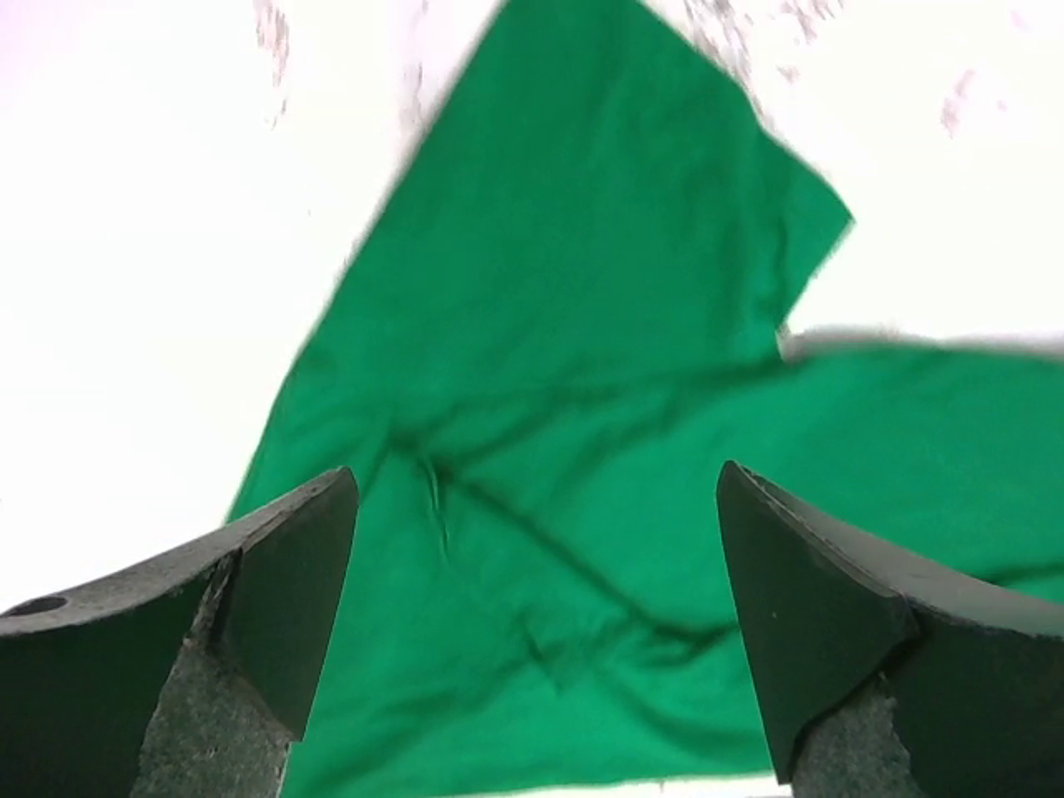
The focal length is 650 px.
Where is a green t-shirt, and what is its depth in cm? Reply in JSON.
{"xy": [537, 364], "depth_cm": 27.3}
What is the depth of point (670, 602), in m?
0.343
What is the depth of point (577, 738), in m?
0.374
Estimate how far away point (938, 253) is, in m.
0.290
